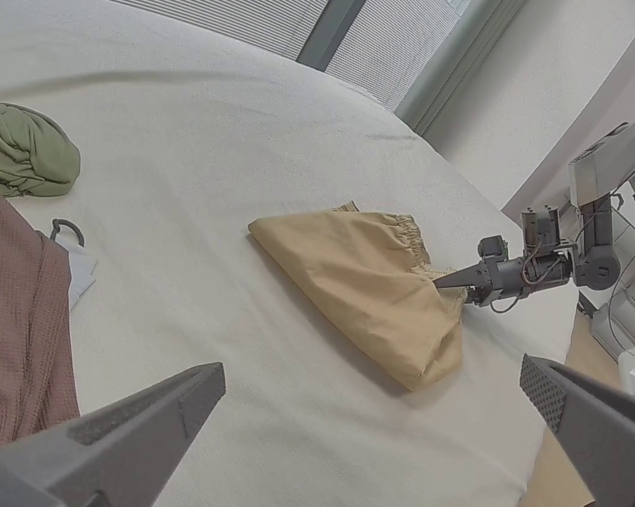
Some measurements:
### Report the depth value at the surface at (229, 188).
About 0.409 m.

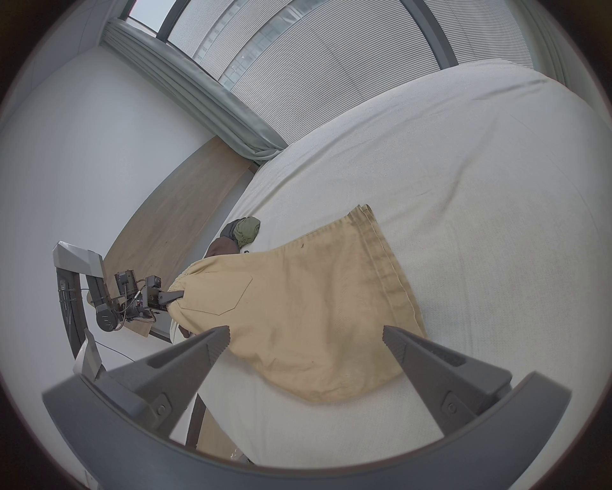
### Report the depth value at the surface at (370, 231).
About 0.242 m.

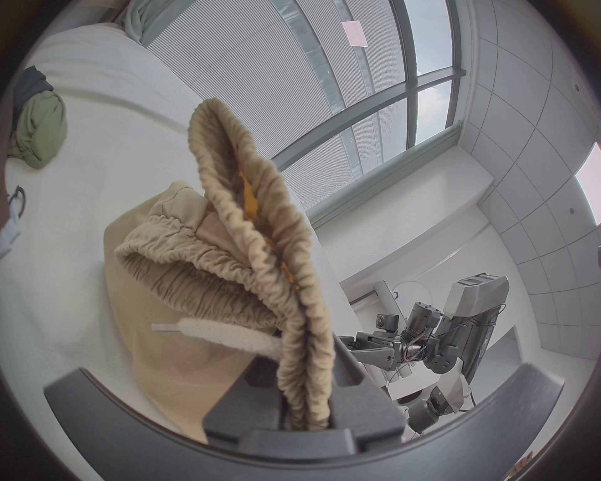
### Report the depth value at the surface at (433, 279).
About 2.033 m.

